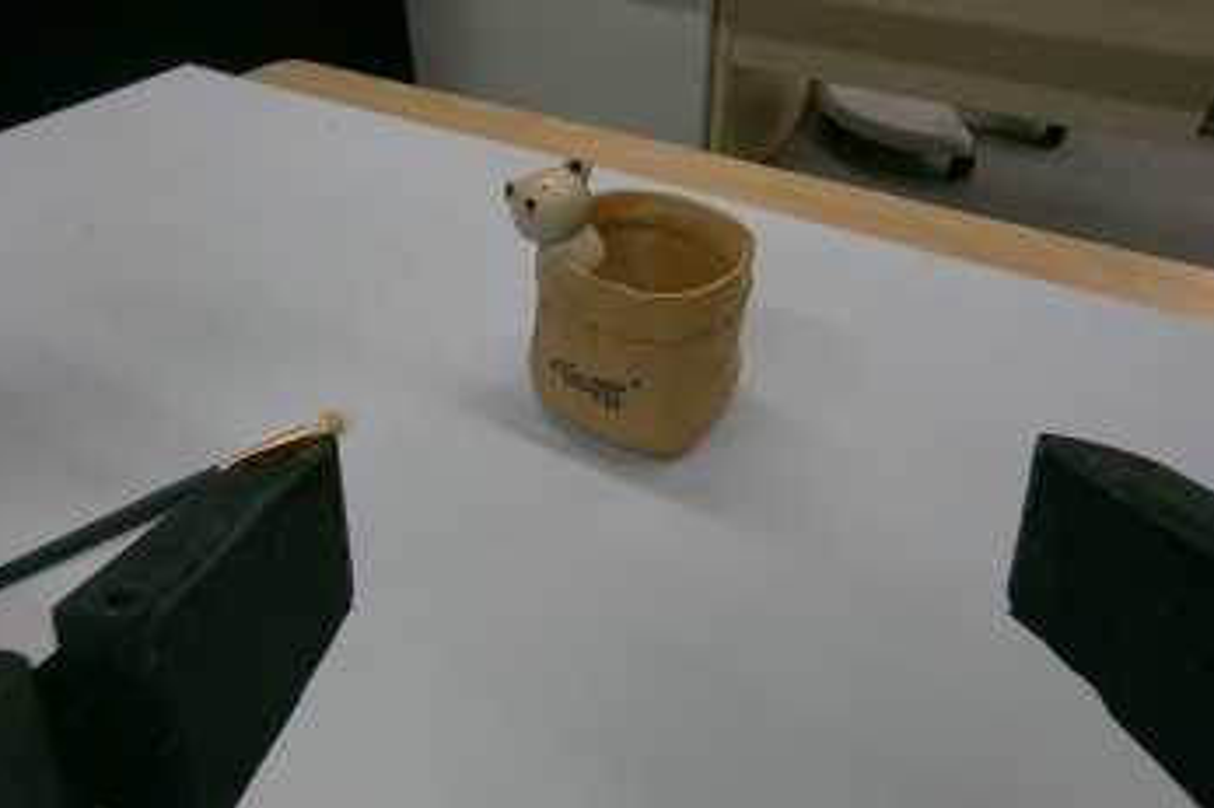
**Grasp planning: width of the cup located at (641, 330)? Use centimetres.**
7.4 cm

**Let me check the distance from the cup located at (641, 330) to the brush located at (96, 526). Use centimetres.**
Just about 20.8 cm.

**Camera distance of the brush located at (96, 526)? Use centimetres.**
Roughly 27.2 cm.

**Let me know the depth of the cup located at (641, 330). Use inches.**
About 10.0 in.

